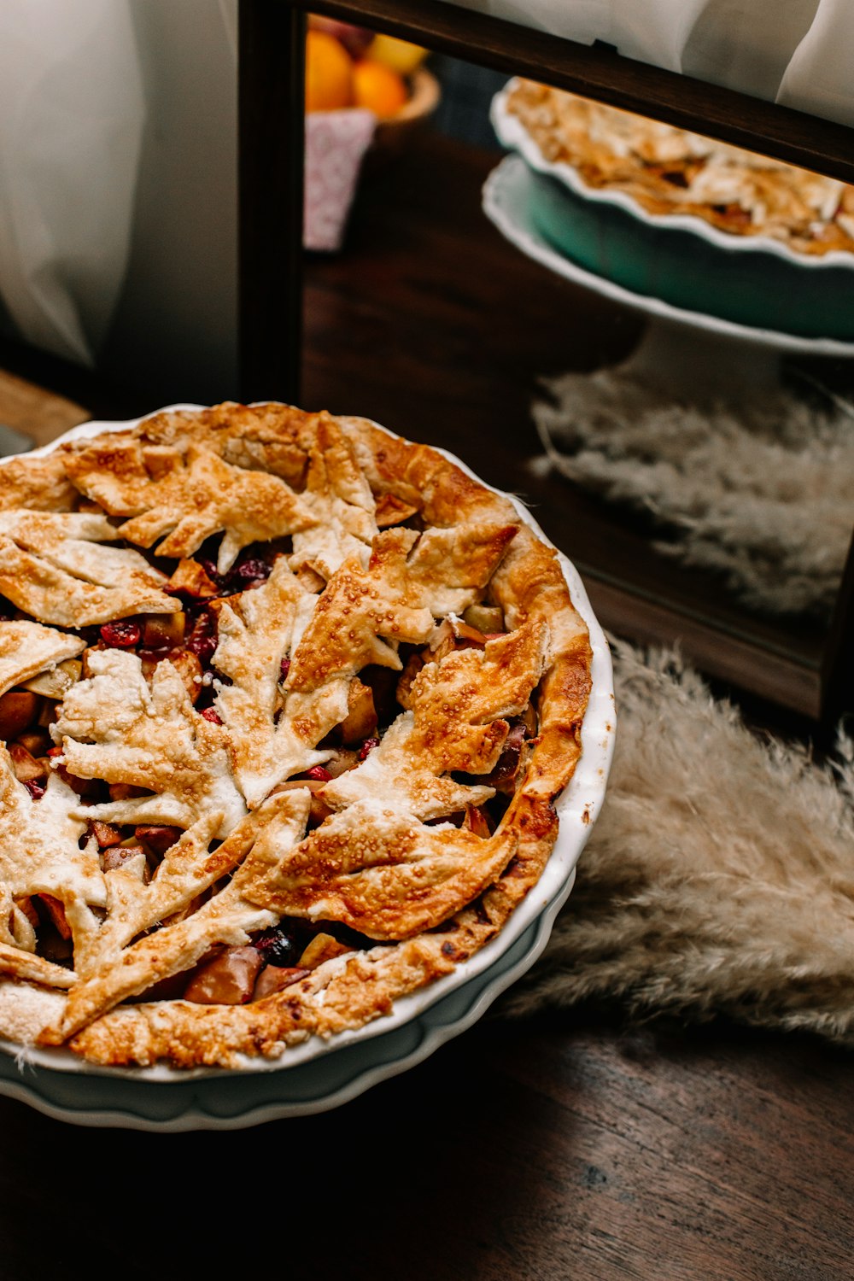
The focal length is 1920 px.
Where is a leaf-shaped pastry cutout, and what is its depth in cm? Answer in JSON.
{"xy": [381, 873], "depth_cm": 75.4}
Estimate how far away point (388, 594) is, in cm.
82.1
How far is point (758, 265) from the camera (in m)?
0.966
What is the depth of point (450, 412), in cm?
108.0
